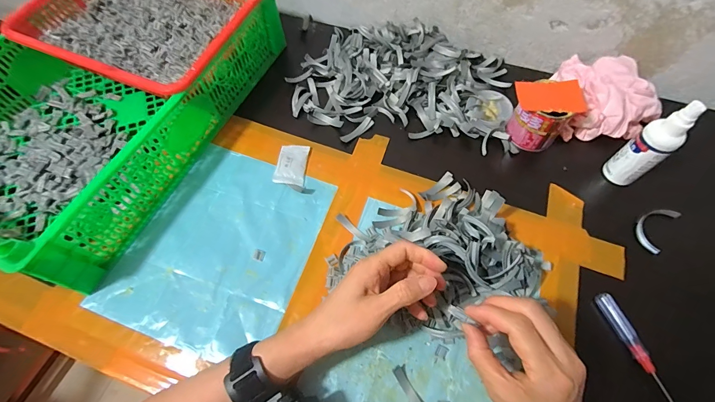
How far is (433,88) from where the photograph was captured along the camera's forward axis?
50.2 cm

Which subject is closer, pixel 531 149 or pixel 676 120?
pixel 676 120

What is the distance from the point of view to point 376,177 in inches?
18.46

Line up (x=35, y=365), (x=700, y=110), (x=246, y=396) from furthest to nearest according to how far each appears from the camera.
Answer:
1. (x=35, y=365)
2. (x=700, y=110)
3. (x=246, y=396)

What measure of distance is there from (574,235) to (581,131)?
15.7cm

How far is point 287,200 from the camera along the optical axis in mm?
453

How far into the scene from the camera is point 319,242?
1.392 ft

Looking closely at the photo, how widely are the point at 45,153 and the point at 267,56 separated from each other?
13.10 inches

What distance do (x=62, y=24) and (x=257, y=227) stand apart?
0.428 meters

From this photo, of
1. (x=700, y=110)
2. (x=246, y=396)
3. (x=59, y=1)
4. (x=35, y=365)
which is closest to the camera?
(x=246, y=396)

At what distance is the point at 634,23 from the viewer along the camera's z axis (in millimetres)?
460

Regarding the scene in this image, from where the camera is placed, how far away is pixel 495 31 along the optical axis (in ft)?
1.751

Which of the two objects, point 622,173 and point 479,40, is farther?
point 479,40

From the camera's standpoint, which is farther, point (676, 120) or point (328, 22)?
point (328, 22)

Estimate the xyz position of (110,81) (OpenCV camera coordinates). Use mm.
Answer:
(-379, -183, 533)

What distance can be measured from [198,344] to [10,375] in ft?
3.098

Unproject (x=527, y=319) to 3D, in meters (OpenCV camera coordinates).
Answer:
(0.128, 0.090, 0.263)

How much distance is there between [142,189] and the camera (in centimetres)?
42.8

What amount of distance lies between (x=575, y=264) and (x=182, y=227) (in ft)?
1.569

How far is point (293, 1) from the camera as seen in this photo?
2.005 ft

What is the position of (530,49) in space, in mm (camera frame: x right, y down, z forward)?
(268, -236, 540)

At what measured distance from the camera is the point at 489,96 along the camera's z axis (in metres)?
0.512

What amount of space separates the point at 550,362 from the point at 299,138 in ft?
1.294
